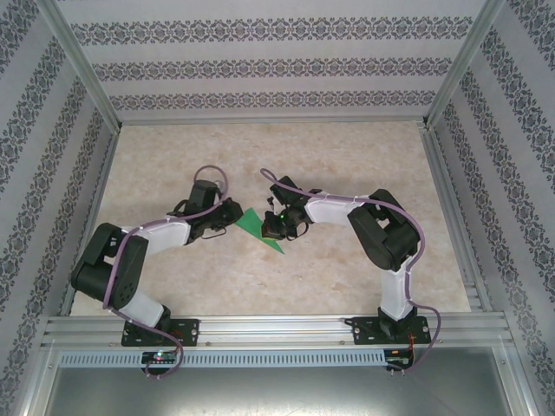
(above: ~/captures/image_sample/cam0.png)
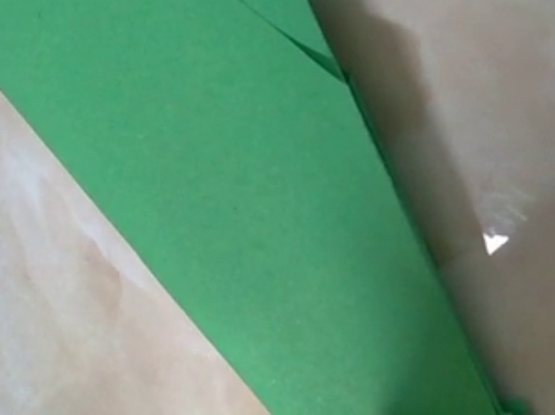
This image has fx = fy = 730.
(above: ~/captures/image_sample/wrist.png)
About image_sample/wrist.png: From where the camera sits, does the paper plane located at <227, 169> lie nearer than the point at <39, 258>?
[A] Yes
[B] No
[A] Yes

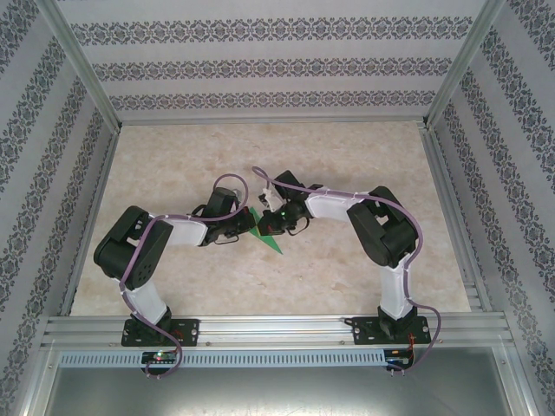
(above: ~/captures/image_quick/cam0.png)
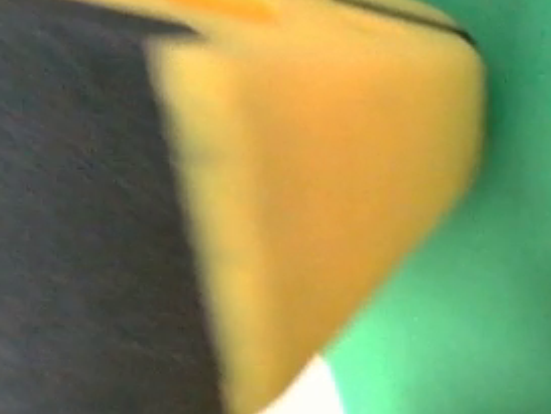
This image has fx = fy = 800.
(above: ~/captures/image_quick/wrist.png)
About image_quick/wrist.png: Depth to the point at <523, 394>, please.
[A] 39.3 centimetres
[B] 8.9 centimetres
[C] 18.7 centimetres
[B] 8.9 centimetres

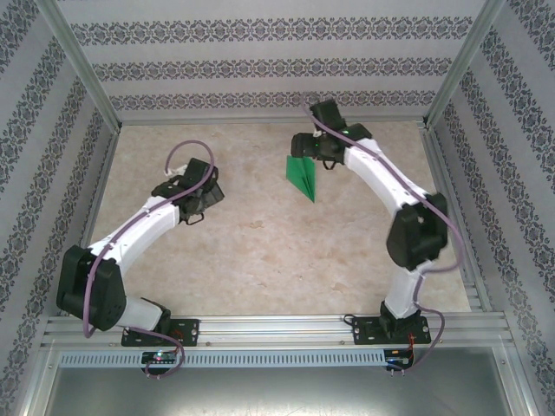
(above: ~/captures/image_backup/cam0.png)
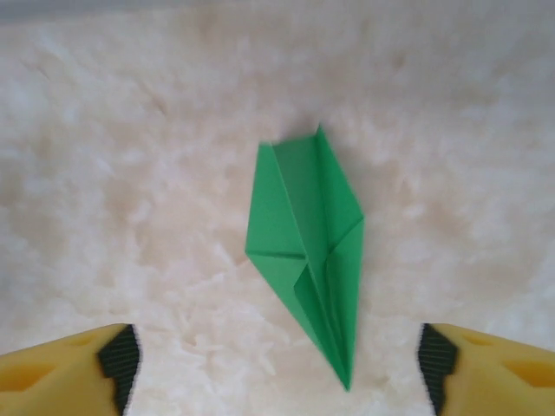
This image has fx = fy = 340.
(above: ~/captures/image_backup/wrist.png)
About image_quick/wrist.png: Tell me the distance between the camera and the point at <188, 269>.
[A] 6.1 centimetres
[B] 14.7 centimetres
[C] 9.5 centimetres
[A] 6.1 centimetres

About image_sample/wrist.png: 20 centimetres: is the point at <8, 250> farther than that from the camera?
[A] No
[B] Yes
[A] No

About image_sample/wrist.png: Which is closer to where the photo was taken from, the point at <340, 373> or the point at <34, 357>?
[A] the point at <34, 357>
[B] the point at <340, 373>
[B] the point at <340, 373>

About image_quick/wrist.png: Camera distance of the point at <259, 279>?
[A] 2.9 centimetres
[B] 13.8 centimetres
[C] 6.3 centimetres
[C] 6.3 centimetres

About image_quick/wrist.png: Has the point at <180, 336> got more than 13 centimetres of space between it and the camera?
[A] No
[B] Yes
[A] No

